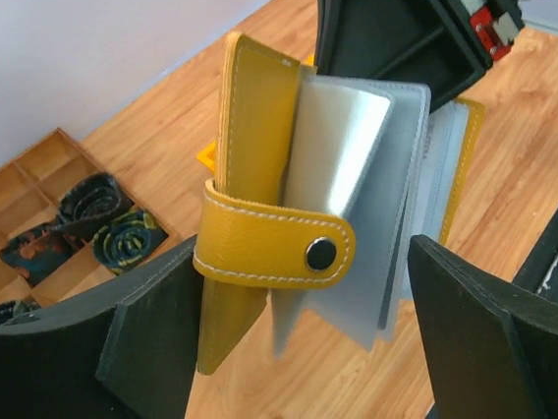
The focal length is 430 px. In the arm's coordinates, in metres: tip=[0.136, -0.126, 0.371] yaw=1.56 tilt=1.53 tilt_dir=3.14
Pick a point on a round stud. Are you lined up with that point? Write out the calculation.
Round stud: pixel (322, 251)
Spot straight below the gripper: (368, 418)
Error right in the image: about 0.010 m (measured parallel to the ground, though from here the point appears left of the landing spot)
Error up in the image: about -0.023 m (measured parallel to the ground, though from here the point appears above the landing spot)
Image right, in the arm's axes = (cos(yaw), sin(yaw)) = (cos(1.56), sin(1.56)) = (0.011, 1.000)
Image up, in the arm's axes = (-sin(yaw), cos(yaw)) = (-1.000, 0.011)
Move = error right * image right + error up * image up = 0.010 * (0.011, 1.000) + (-0.023) * (-1.000, 0.011) = (0.023, 0.010) m
Target = tip + move = (0.136, -0.126) + (0.023, 0.010) = (0.159, -0.116) m
Distance to move = sqrt(0.023^2 + 0.010^2) = 0.025 m
Lined up (within 0.02 m)? 0.025 >= 0.02, so no
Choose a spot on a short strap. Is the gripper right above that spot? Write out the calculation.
Short strap: pixel (267, 246)
Spot straight below the gripper: (368, 418)
Error right in the image: about -0.003 m
Error up in the image: about -0.024 m (measured parallel to the ground, though from here the point appears above the landing spot)
Image right, in the arm's axes = (cos(yaw), sin(yaw)) = (cos(1.56), sin(1.56)) = (0.011, 1.000)
Image up, in the arm's axes = (-sin(yaw), cos(yaw)) = (-1.000, 0.011)
Move = error right * image right + error up * image up = -0.003 * (0.011, 1.000) + (-0.024) * (-1.000, 0.011) = (0.024, -0.003) m
Target = tip + move = (0.136, -0.126) + (0.024, -0.003) = (0.160, -0.129) m
Distance to move = sqrt(0.024^2 + (-0.003)^2) = 0.024 m
Lined up (within 0.02 m)? 0.024 >= 0.02, so no
